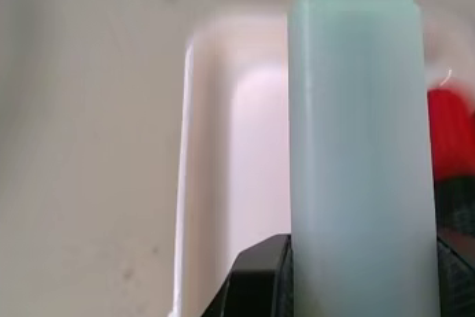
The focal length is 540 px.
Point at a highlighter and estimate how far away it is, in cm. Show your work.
Pixel: (360, 279)
Opposite edges: (294, 261), (436, 254)
Size in pixels = sqrt((436 - 294)^2 + (261 - 254)^2) = 142 px
Physical size: about 2.3 cm
Depth = focal length * physical size / size in pixels = 540 * 2.3 / 142 = 8.7 cm
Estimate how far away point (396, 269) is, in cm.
8.8
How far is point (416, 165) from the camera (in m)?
0.094
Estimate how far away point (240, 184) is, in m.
0.150
